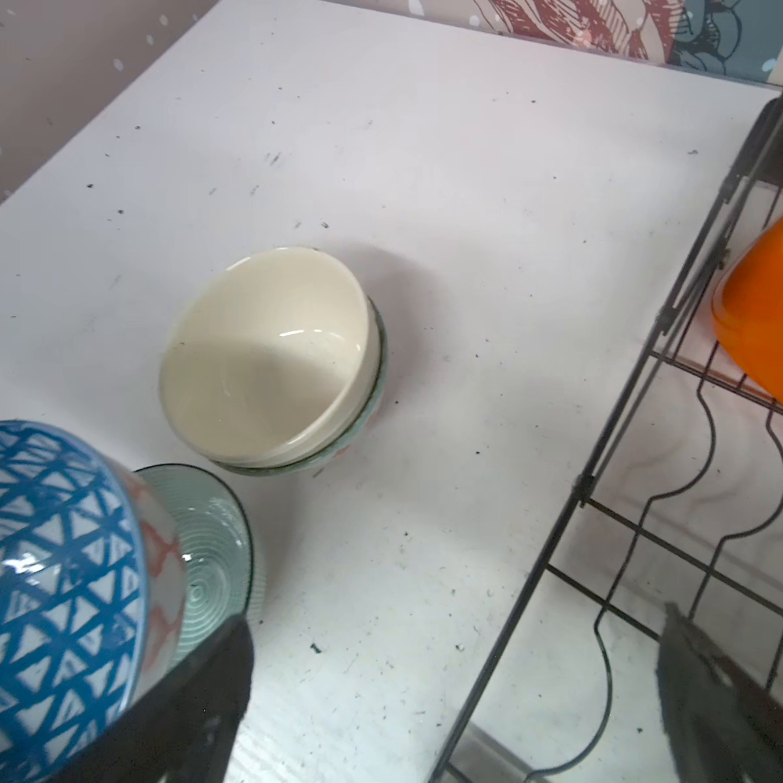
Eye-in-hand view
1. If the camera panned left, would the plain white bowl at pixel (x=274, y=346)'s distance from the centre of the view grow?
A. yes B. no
B
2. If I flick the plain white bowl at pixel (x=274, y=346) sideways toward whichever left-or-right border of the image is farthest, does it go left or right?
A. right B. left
A
